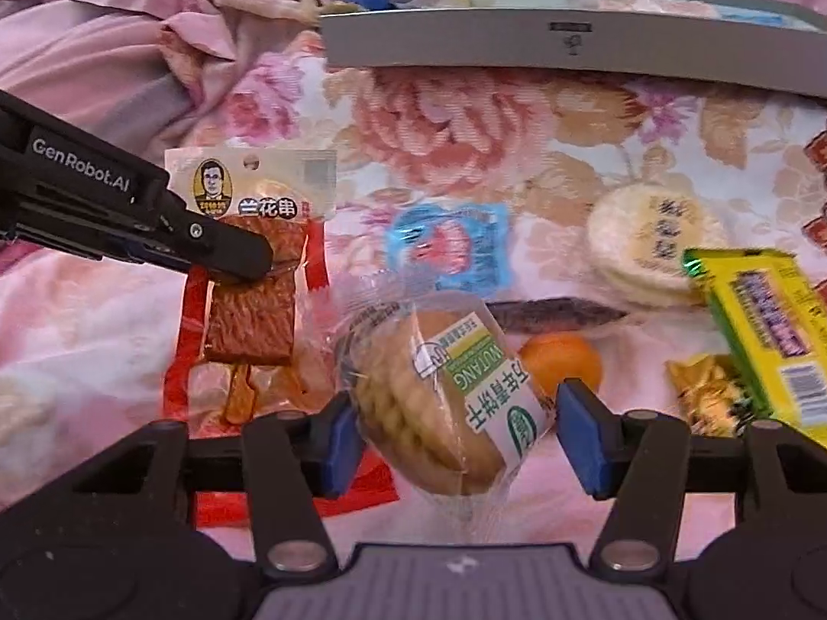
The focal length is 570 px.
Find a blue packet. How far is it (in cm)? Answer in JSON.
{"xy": [447, 248], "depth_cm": 27.6}
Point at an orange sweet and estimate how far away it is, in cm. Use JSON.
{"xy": [560, 358], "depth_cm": 19.6}
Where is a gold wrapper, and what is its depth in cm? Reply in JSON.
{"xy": [712, 389], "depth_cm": 19.2}
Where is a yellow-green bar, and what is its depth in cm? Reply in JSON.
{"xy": [787, 334], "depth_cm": 18.6}
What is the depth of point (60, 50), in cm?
36.0
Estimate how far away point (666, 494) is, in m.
0.067
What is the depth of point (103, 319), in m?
0.257
